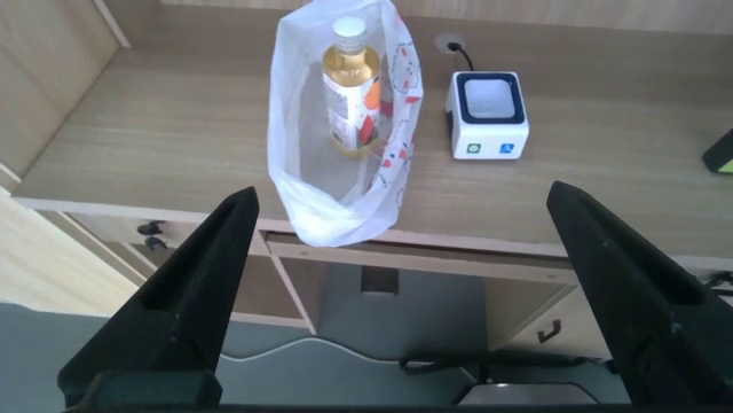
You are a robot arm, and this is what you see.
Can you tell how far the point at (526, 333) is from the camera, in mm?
~827 mm
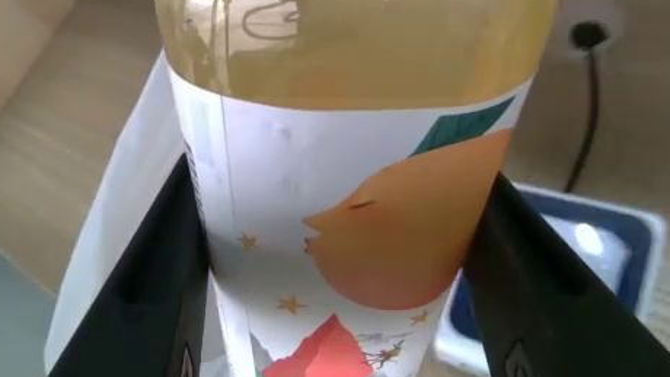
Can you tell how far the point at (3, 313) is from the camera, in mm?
~1287 mm
